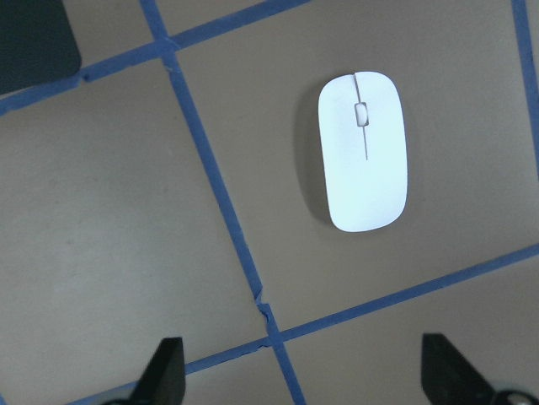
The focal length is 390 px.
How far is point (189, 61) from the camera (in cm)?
26.7
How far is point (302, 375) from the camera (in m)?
0.34
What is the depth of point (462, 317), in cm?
33.1
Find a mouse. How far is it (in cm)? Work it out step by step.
Location: (360, 109)
Endpoints: (355, 73), (373, 229)
Size in pixels = √((373 - 355)² + (229 - 73)²) = 157 px
True size ≈ 11.2 cm
Distance from the camera = focal length · true size / size in pixels = 390 · 11.2 / 157 = 27.8 cm
